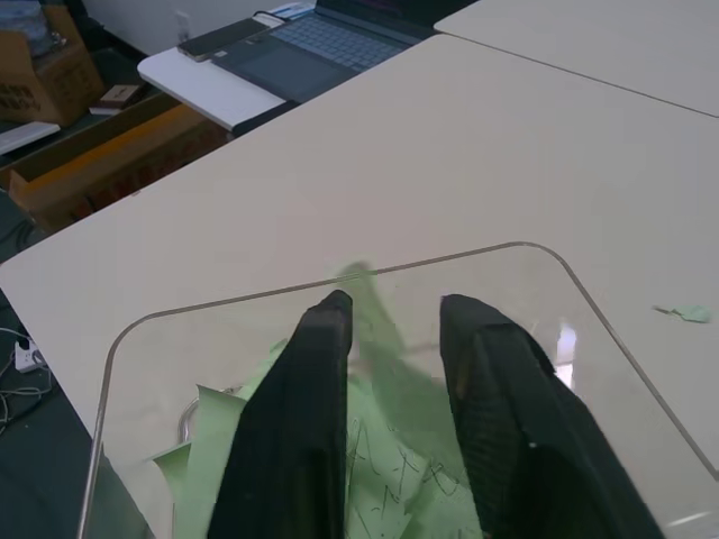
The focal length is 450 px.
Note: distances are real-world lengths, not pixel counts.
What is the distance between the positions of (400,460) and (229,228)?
0.167 meters

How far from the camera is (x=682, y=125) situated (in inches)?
11.61

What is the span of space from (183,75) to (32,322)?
26.46 inches

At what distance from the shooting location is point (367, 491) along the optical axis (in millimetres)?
137

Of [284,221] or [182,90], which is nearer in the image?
[284,221]

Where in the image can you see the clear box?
(584, 303)

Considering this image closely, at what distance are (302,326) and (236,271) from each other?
15.9cm

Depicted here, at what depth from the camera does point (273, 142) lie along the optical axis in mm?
315

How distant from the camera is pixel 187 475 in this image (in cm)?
14.3

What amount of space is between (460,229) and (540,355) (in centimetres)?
16.8

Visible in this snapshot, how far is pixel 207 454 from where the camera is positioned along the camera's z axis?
0.467 feet

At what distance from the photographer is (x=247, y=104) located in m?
0.671

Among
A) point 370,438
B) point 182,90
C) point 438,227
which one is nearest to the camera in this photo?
point 370,438

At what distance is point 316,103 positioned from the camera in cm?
34.6

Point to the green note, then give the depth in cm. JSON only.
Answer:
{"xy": [382, 450], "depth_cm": 14.4}

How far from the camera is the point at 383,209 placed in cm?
25.4

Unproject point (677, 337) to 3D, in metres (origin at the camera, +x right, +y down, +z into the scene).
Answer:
(0.135, 0.028, 0.185)

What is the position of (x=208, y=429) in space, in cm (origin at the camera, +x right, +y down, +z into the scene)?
(-4.9, 5.2, 14.5)

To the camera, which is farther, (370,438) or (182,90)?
(182,90)
